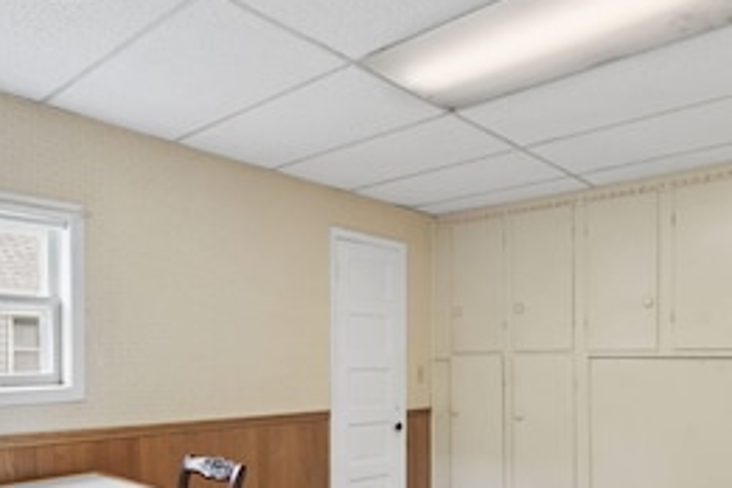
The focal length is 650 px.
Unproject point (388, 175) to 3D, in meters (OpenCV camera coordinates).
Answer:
(0.14, -0.36, 4.12)

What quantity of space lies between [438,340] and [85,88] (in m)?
3.06

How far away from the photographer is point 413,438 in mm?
4773

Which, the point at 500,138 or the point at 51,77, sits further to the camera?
the point at 500,138

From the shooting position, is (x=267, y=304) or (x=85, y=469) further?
(x=267, y=304)

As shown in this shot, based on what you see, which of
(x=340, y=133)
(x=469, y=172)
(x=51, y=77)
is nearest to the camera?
(x=51, y=77)

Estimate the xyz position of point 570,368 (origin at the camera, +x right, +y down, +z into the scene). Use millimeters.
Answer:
(1373, 873, 4248)

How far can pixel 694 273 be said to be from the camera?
3.83 meters

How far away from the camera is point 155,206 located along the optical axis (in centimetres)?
347

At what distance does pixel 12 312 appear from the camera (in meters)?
2.93

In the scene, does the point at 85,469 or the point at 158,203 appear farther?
the point at 158,203

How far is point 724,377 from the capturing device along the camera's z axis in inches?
142

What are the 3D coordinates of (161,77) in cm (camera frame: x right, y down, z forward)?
(-81, -62, 277)

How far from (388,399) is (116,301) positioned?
2136mm

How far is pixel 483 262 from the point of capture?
4.83 m

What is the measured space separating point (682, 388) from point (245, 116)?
2893 millimetres

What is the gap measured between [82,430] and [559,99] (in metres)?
2.63

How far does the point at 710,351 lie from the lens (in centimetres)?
367

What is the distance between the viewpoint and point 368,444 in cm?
439

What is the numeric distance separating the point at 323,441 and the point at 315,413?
0.20 m

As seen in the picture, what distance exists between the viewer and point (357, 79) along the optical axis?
110 inches

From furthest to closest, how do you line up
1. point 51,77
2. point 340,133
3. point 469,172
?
1. point 469,172
2. point 340,133
3. point 51,77

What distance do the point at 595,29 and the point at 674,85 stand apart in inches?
24.8
